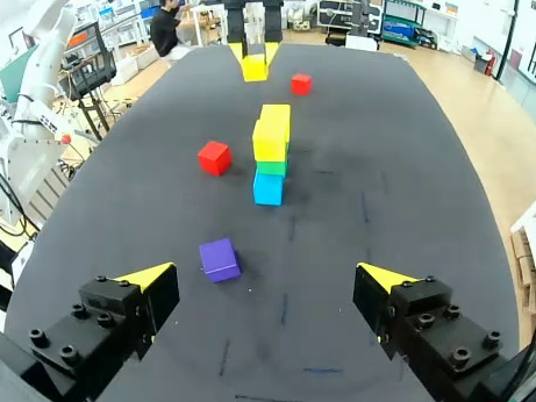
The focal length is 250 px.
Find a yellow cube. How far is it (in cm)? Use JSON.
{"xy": [269, 136], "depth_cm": 22.5}
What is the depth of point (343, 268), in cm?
22.5
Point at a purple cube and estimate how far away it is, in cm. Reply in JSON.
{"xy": [216, 253], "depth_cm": 21.2}
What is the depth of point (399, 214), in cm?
26.1
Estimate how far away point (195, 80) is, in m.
0.526
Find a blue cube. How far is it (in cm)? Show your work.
Location: (269, 186)
Edges: (267, 203), (269, 174)
Apparent size = sqrt((269 - 267)**2 + (203 - 174)**2) = 29 px
Actual size ~ 3.3 cm
Distance = focal length * actual size / apparent size = 250 * 3.3 / 29 = 28.4 cm
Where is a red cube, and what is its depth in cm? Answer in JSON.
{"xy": [214, 157], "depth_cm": 29.9}
